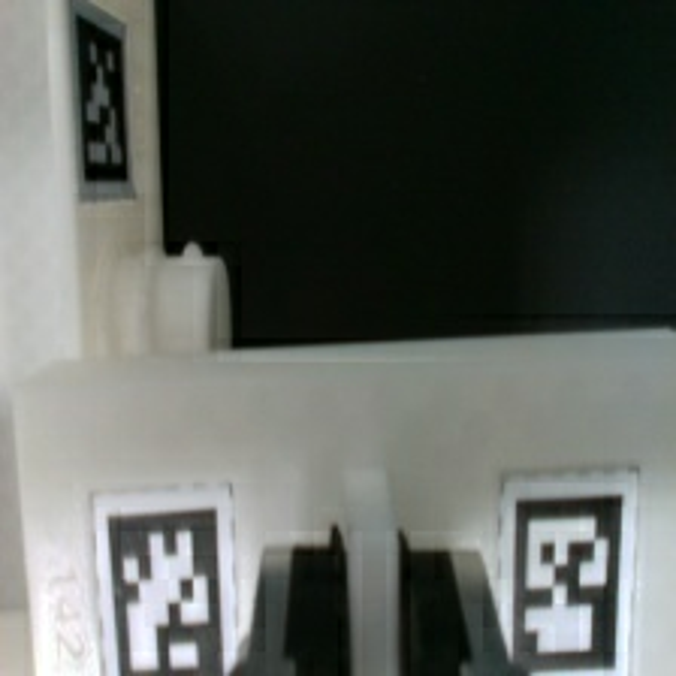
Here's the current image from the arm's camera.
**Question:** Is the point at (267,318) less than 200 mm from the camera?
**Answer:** Yes

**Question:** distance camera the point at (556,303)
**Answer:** Depth: 143 mm.

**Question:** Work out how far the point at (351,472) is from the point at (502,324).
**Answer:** Just about 80 mm.

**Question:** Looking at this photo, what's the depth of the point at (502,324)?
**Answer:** Its depth is about 145 mm.

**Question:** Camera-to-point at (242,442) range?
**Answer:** Close to 81 mm.

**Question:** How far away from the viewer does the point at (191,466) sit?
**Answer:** Looks like 81 mm.

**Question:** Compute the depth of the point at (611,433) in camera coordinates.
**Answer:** 81 mm.

